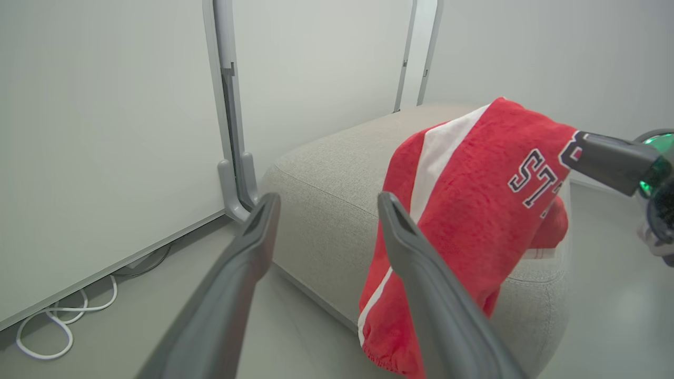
| garment pixel | 473,200 |
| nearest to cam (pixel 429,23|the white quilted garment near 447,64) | white quilted garment not visible |
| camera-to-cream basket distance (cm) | not in view |
